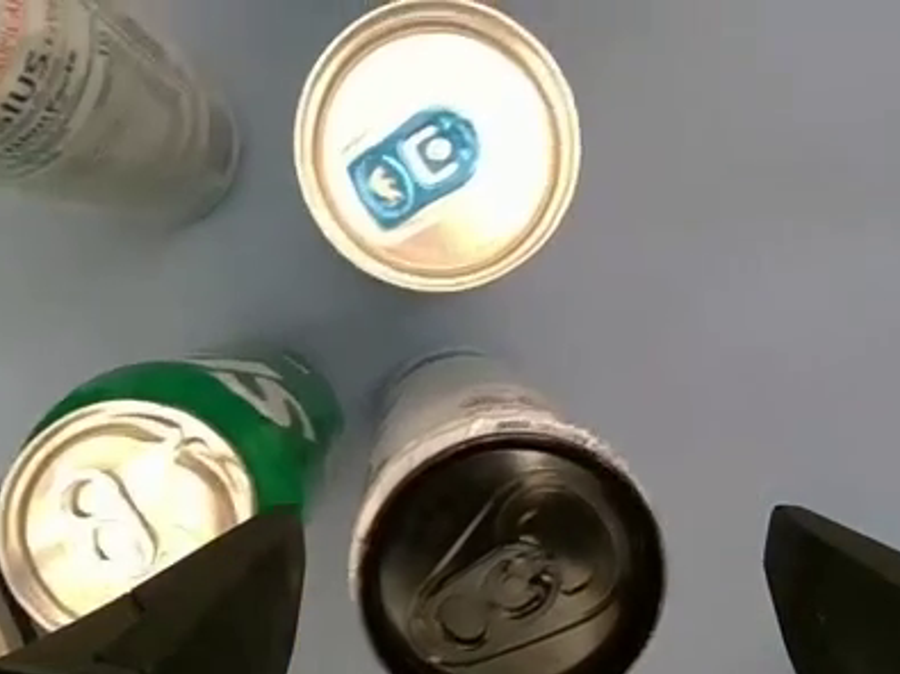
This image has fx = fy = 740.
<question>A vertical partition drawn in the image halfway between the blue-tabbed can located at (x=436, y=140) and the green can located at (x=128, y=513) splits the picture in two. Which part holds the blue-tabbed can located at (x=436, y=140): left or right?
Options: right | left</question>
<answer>right</answer>
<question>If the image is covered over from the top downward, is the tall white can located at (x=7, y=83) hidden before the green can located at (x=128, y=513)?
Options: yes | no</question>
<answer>yes</answer>
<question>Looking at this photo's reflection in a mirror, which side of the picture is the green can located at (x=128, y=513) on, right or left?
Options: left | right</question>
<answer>right</answer>
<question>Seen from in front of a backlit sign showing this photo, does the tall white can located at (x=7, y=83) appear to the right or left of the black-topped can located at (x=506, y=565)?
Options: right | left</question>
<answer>left</answer>
